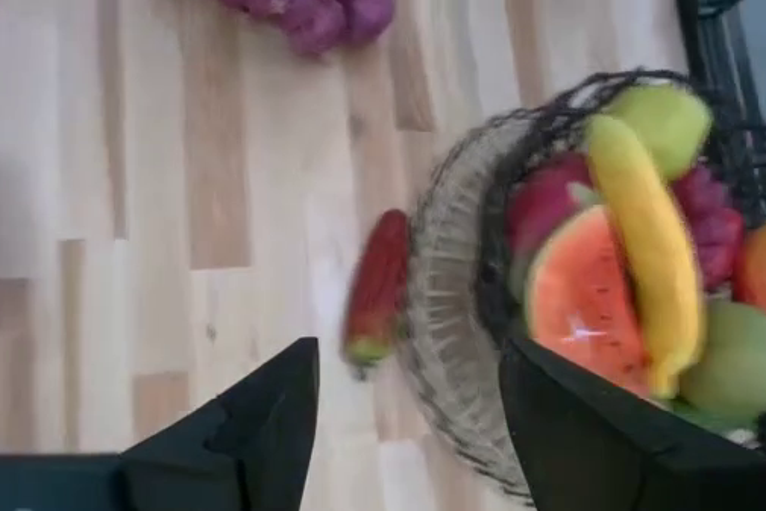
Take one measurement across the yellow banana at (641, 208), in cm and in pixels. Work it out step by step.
Actual span ≈ 17.3 cm
Opposite edges: (618, 120), (685, 367)
Span in the image = √((685 − 618)² + (367 − 120)²) = 256 px
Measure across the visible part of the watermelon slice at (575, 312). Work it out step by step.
Actual span ≈ 6.9 cm
Opposite edges: (526, 324), (630, 299)
Span in the image = √((630 − 526)² + (324 − 299)²) = 107 px
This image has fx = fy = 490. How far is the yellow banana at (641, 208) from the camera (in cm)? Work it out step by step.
Depth = focal length × actual span ÷ span in the image = 490 × 17.3 ÷ 256 = 33.1 cm
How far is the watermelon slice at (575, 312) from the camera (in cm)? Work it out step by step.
Depth = focal length × actual span ÷ span in the image = 490 × 6.9 ÷ 107 = 31.6 cm
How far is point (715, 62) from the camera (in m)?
0.547
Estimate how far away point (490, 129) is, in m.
0.468
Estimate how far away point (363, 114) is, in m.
0.435
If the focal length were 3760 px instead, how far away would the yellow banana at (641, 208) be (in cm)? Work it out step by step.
Depth = focal length × actual span ÷ span in the image = 3760 × 17.3 ÷ 256 = 254.1 cm
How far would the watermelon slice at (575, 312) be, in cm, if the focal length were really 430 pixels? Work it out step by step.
Depth = focal length × actual span ÷ span in the image = 430 × 6.9 ÷ 107 = 27.7 cm
